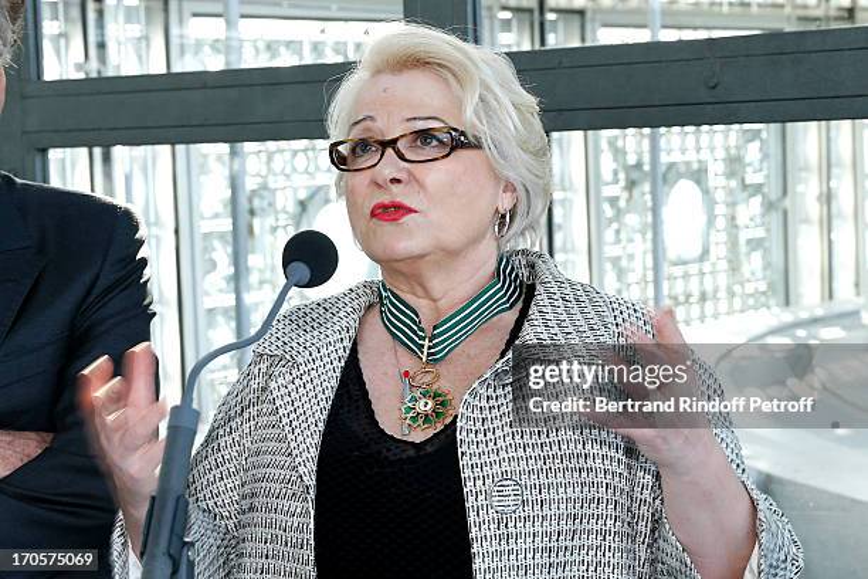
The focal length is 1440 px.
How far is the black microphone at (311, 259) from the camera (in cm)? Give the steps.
Opposite edges: (309, 229), (309, 288)
Real size across the line of sight: about 8.1 cm
Size in pixels = 288 - 229 = 59 px
Distance from the camera = focal length * real size / size in pixels = 1440 * 8.1 / 59 = 197.7 cm
